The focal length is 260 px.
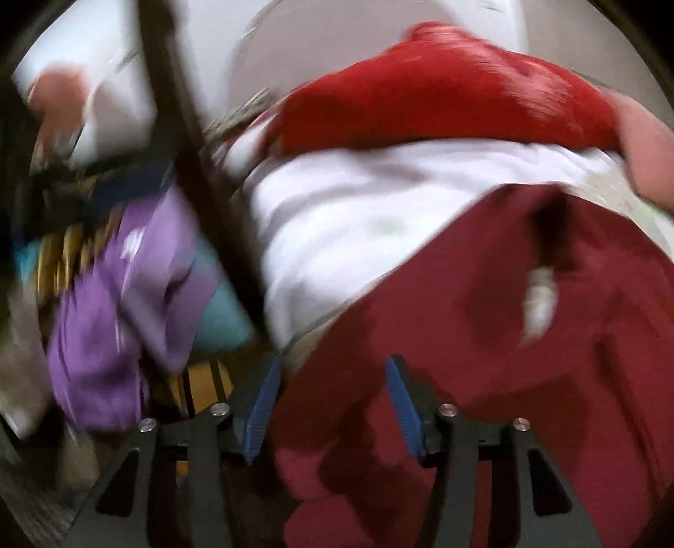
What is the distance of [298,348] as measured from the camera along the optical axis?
188 millimetres

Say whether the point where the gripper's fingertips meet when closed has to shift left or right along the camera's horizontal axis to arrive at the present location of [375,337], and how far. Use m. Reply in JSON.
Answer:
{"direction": "right", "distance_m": 0.025}

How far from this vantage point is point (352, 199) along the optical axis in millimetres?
270

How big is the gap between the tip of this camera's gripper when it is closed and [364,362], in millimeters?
28

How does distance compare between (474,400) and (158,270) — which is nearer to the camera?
(474,400)

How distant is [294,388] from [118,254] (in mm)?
207

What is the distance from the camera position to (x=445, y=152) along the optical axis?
0.320 metres

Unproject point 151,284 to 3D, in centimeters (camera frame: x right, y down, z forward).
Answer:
(-12.9, -0.4, 15.3)

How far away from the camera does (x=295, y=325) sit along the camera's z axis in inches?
7.90

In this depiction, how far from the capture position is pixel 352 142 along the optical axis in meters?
0.336

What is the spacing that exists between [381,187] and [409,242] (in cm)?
12.2

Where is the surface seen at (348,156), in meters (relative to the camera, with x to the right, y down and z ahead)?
(0.024, -0.196, 0.343)

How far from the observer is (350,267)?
8.10 inches

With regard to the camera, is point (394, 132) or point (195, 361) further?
point (394, 132)

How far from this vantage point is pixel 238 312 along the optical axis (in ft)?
0.650

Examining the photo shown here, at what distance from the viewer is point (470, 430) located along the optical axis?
62 mm

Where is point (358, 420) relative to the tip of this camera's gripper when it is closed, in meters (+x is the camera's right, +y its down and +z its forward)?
(0.014, 0.035, 0.002)

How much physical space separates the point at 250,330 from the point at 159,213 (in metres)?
0.144

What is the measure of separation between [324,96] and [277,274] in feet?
0.876

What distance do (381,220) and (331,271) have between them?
7.4 cm

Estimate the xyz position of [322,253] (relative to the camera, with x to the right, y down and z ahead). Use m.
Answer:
(-0.008, -0.032, 0.223)

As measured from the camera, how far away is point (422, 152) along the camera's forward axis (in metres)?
0.324

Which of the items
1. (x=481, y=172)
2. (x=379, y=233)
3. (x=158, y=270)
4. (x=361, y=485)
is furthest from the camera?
(x=481, y=172)

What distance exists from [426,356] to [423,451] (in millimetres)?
82

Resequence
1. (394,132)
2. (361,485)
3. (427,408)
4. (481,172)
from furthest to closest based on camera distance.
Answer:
(394,132) → (481,172) → (361,485) → (427,408)

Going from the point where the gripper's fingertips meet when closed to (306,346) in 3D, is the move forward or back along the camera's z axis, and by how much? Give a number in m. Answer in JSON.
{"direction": "forward", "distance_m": 0.055}

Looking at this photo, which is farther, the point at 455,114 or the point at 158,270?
the point at 455,114
